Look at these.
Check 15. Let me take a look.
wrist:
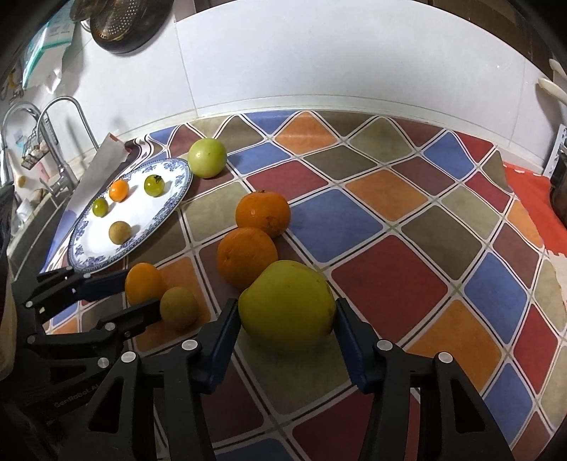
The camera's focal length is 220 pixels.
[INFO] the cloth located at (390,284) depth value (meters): 0.139
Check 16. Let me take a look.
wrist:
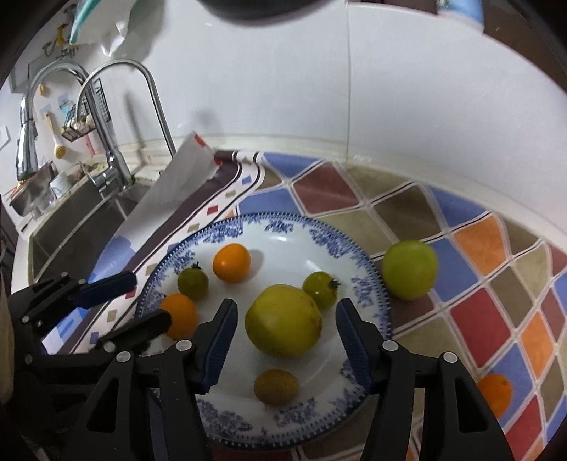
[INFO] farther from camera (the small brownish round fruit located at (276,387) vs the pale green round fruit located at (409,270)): pale green round fruit
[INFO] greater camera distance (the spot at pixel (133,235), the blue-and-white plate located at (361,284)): spot at pixel (133,235)
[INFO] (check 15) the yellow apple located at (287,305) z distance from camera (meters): 0.093
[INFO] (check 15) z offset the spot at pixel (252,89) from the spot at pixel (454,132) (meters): 0.058
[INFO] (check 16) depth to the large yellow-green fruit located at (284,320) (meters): 0.120
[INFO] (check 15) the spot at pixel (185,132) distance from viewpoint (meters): 0.323
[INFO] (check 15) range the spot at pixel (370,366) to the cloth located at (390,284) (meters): 0.087
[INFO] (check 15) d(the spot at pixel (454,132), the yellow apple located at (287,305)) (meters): 0.341
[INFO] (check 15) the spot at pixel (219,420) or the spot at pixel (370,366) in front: spot at pixel (370,366)
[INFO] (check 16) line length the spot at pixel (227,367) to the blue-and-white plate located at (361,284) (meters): 0.124
